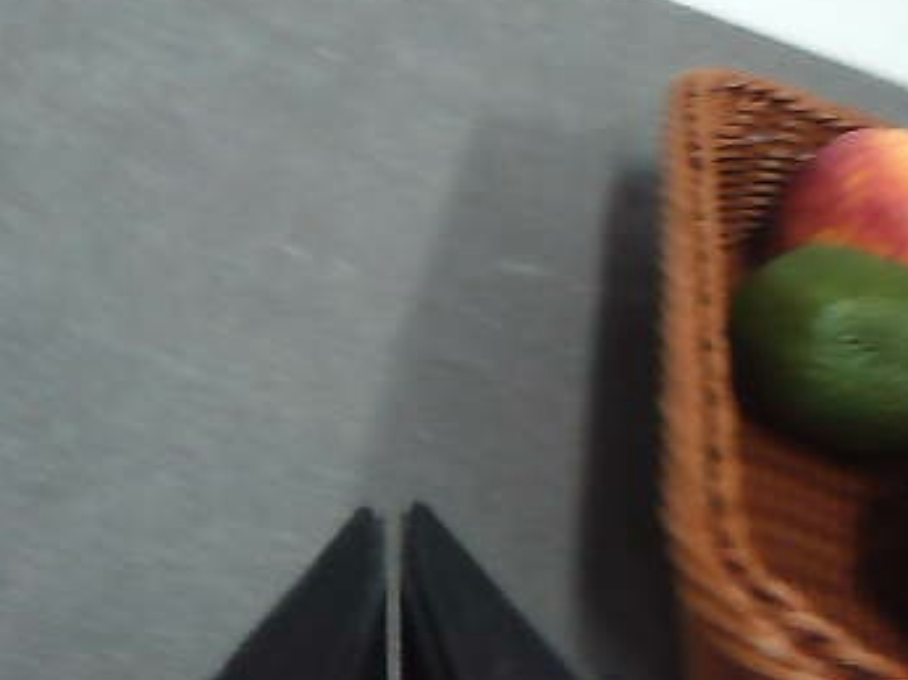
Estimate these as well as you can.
If the two vertical halves of the frame changed places, would the green fruit at [862, 353] be found to the right of the centre line? no
Would a rule saying the gripper must be to the left of the green fruit at [862, 353], in the camera's view, be satisfied? yes
